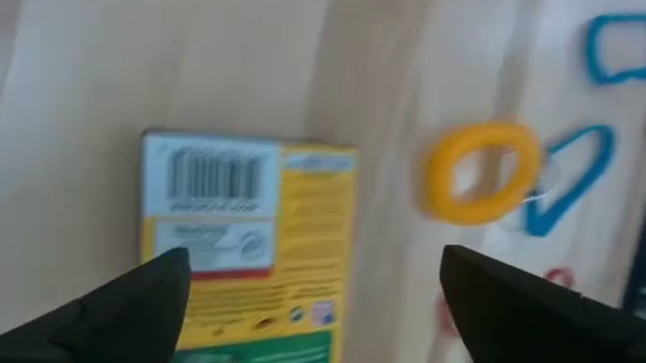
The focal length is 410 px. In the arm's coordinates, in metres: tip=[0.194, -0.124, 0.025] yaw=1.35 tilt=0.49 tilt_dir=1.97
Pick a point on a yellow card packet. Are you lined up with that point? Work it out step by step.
Yellow card packet: pixel (245, 265)
Going straight down, the gripper lands at: (283, 246)
Offset right in the image ≈ -0.013 m
Offset up in the image ≈ -0.004 m
Image right, in the arm's axes = (cos(yaw), sin(yaw)) = (cos(1.35), sin(1.35)) = (0.219, 0.976)
Image up, in the arm's axes = (-sin(yaw), cos(yaw)) = (-0.976, 0.219)
Move = offset right * image right + offset up * image up = -0.013 * (0.219, 0.976) + (-0.004) * (-0.976, 0.219) = (0.001, -0.014) m
Target = tip + move = (0.194, -0.124) + (0.001, -0.014) = (0.195, -0.138) m
Length of the move = sqrt(0.001^2 + (-0.014)^2) = 0.014 m
Lined up (within 0.02 m)? 0.014 < 0.02, so yes
